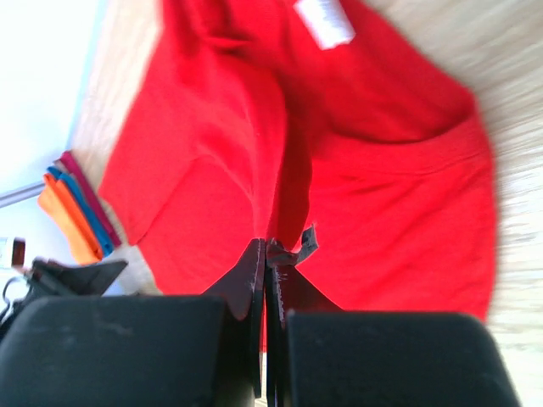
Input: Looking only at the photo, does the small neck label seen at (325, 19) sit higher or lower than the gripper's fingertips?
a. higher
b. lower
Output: a
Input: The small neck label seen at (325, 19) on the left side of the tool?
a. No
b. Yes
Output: a
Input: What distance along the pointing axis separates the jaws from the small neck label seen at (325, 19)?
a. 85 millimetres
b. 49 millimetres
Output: a
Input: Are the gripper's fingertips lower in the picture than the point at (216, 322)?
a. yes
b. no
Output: b
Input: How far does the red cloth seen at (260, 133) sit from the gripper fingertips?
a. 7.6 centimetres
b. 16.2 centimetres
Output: a
